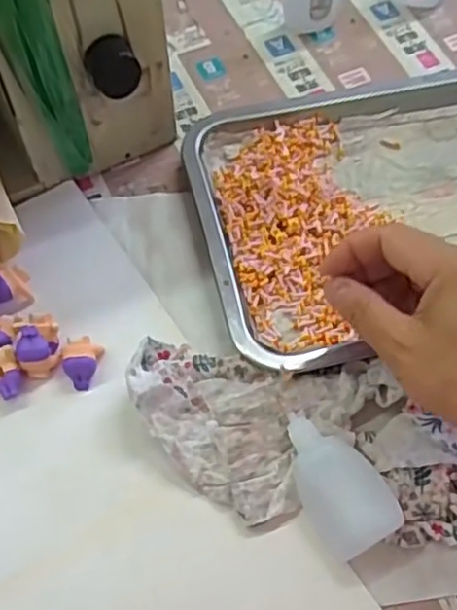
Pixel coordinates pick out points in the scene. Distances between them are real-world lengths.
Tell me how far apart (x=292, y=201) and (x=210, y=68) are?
0.16 meters

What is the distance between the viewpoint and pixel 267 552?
1.166 ft

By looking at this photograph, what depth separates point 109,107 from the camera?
471 mm

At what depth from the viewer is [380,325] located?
33.5cm

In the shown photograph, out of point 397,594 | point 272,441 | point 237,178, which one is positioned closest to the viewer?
point 397,594

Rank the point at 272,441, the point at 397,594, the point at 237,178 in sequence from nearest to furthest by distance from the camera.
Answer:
the point at 397,594 → the point at 272,441 → the point at 237,178

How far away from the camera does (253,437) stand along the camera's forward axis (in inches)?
14.86

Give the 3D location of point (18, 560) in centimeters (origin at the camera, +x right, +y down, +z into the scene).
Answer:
(-11.5, 14.0, 35.3)

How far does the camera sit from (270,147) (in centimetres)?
50.0

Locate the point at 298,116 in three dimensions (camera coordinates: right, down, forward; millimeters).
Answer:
(52, -131, 518)

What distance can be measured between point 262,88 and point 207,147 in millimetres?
80

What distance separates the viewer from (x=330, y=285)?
1.211 feet

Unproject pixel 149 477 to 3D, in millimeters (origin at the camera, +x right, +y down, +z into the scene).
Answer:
(-46, 100, 379)

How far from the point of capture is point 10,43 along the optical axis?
39.9 centimetres

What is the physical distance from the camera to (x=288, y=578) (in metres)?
0.35

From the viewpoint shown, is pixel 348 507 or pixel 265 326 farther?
pixel 265 326

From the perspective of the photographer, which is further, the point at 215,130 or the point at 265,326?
the point at 215,130

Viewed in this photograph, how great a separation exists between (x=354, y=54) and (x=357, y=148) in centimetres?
9.8

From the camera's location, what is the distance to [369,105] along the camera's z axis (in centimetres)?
52.0

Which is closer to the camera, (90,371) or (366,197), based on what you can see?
(90,371)

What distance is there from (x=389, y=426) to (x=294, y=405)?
2.27 inches

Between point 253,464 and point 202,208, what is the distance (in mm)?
181

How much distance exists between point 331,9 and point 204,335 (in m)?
0.30
